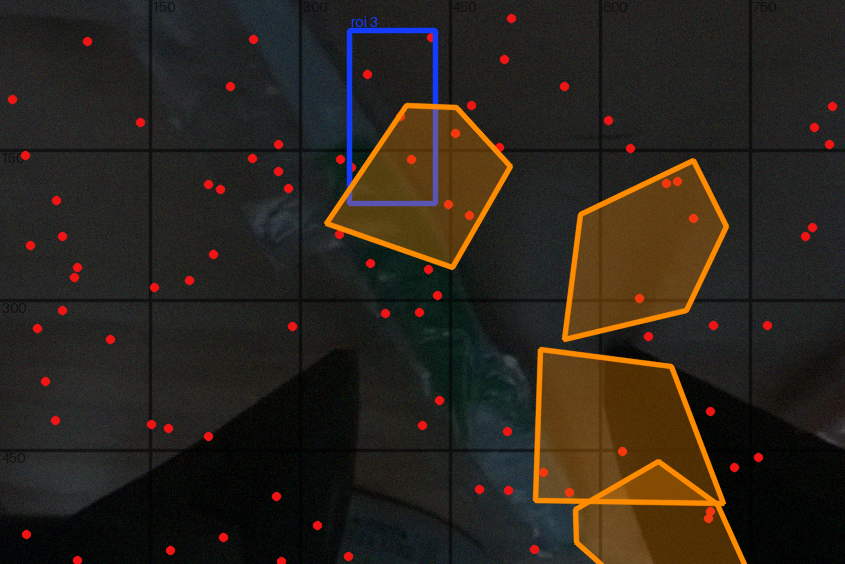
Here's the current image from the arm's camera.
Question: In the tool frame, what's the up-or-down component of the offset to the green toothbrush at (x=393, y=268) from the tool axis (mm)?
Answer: 21 up

